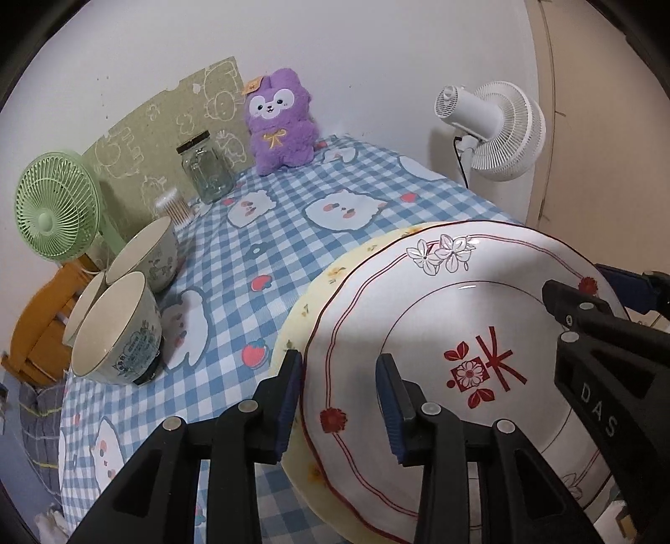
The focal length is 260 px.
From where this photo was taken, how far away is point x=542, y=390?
approximately 4.1 inches
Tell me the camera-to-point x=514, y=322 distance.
approximately 5.0 inches
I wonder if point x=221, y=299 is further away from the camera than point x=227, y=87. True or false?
false
